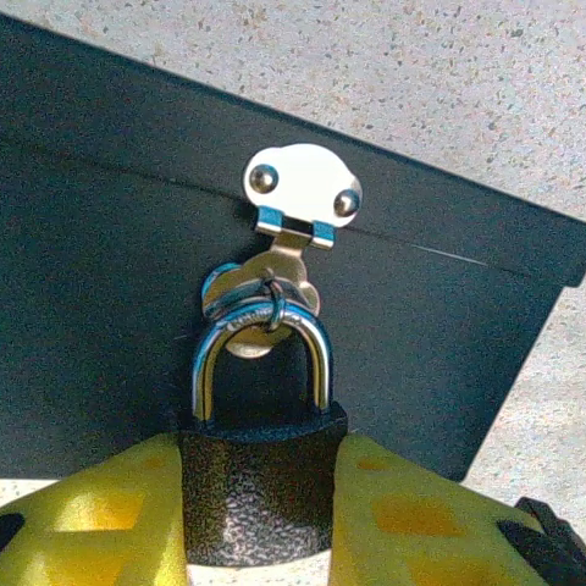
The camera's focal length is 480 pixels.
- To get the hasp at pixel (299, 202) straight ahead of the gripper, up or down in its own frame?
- up
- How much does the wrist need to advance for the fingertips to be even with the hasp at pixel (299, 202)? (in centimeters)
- 1.5 centimeters
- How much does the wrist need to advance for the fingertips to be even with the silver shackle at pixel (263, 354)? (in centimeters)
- 1.0 centimeters
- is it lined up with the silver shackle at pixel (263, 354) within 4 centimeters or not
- yes
